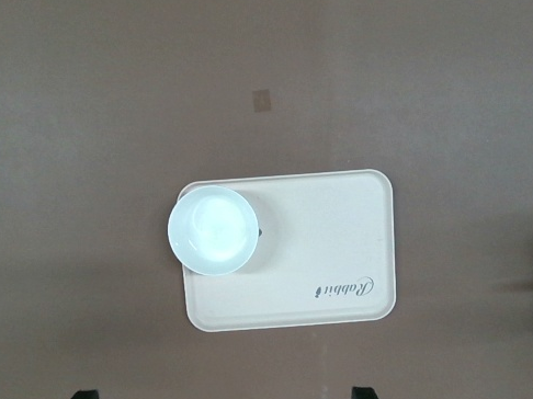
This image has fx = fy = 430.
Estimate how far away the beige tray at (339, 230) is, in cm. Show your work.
Real size ≈ 21.8 cm
Edge pixels: (284, 176), (294, 325)
Apparent size = sqrt((294 - 284)^2 + (325 - 176)^2) = 149 px
Depth = focal length * real size / apparent size = 430 * 21.8 / 149 = 62.9 cm
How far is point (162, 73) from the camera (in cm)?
58.8
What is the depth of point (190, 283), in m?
0.621
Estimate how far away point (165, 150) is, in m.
0.600
